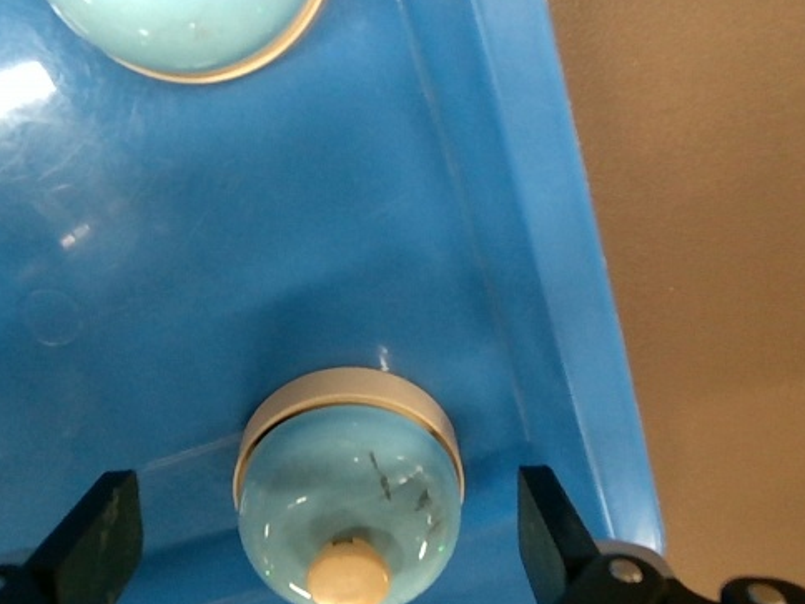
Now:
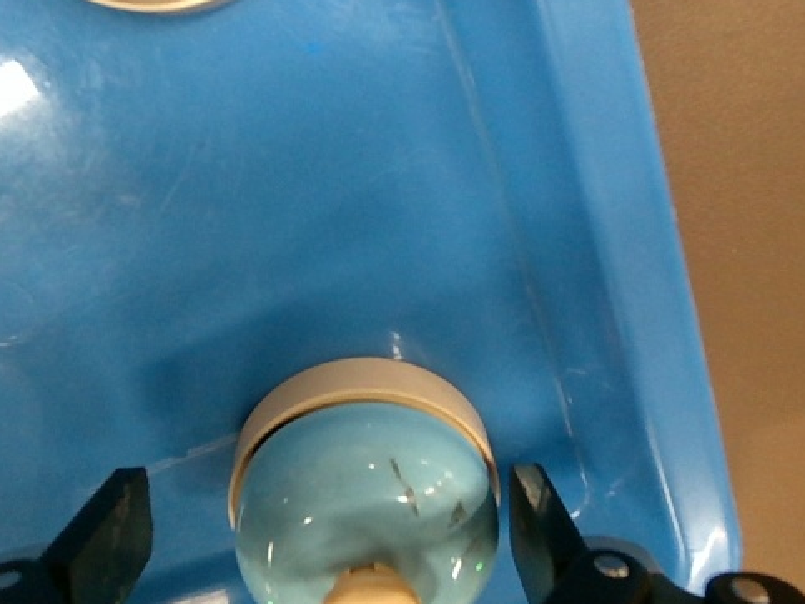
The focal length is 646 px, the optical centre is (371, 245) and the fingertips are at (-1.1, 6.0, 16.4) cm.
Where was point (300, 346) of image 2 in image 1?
[299, 355]
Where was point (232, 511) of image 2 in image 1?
[236, 494]
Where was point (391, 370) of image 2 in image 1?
[374, 378]
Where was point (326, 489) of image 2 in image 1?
[316, 476]
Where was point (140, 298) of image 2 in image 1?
[167, 310]
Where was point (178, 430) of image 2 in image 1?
[193, 424]
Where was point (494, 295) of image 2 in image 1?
[465, 315]
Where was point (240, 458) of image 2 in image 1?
[244, 449]
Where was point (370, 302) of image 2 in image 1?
[359, 319]
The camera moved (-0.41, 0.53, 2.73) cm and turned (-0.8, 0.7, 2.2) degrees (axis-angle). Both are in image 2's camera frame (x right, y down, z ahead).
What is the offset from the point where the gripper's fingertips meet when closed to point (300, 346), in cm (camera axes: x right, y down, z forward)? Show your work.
In image 1: (299, 355)
Lens distortion: small
Corrected for the turn = (299, 355) rotated by (0.8, -0.7, -2.2) degrees = (295, 349)
Shift in x = 295 - 300 = -5 px, too small to triangulate
Depth by eye ≈ 15.0 cm
Right of the camera = (x - centre x) × depth / focal length = (300 - 371) × 15.0 / 646 = -1.6 cm
Down from the camera = (y - centre y) × depth / focal length = (346 - 245) × 15.0 / 646 = 2.3 cm
Offset = (right, down, depth) - fingertips = (-1.6, 2.3, 15.0) - (-1.1, 6.0, 16.4) = (-0.5, -3.7, -1.4) cm
Between the fingers? no
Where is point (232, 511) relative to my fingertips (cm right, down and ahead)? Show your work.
In image 1: (236, 494)
Lens distortion: small
Corrected for the turn = (236, 494) rotated by (0.8, -0.7, -2.2) degrees = (238, 489)
Shift in y = 489 - 511 = -22 px
Pixels from centre = 489 - 245 = 244 px
Depth = (focal length × move down - pixels from centre × move ahead) / shift = (646 × 0.53 - 244 × 2.73) / (-22) = (342.38 - 666.12) / (-22) = -323.74 / (-22) = 14.7 cm
Right of the camera = (x - centre x) × depth / focal length = (232 - 371) × 14.7 / 646 = -3.2 cm
Down from the camera = (y - centre y) × depth / focal length = (511 - 245) × 14.7 / 646 = 6.1 cm
Offset = (right, down, depth) - fingertips = (-3.2, 6.1, 14.7) - (-1.1, 6.0, 16.4) = (-2.1, 0.1, -1.7) cm
Between the fingers? maybe
